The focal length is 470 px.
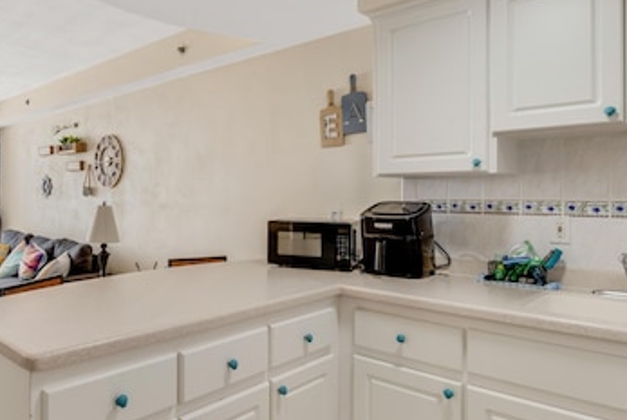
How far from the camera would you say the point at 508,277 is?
2148 mm

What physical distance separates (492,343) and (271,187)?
64.6 inches

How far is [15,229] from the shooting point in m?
5.58

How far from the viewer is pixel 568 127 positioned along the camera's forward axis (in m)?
1.90

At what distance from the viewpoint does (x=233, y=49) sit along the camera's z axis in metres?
2.94

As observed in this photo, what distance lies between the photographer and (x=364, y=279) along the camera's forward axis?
2156 millimetres

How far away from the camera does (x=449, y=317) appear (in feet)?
5.93

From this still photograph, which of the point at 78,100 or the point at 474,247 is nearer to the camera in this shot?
the point at 474,247

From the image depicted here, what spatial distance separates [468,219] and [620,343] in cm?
90

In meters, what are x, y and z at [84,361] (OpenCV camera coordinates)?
(-0.57, 0.37, 1.07)

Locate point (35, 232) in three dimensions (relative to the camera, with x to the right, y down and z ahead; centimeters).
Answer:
(-344, 28, 520)

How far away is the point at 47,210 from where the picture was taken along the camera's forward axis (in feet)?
16.4

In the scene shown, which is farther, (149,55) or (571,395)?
(149,55)

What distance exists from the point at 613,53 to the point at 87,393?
1.97m

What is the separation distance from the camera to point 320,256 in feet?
7.77

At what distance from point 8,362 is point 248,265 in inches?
60.8

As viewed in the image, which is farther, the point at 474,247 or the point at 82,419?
the point at 474,247

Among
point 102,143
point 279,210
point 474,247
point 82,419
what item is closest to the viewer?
point 82,419

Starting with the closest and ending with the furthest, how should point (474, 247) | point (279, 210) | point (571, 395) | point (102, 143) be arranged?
point (571, 395)
point (474, 247)
point (279, 210)
point (102, 143)

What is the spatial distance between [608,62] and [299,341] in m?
1.44

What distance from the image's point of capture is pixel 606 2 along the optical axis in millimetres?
1792

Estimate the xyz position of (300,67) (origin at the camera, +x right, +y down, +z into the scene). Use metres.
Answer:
(-0.11, -0.87, 2.84)

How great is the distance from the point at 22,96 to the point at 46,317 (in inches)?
193
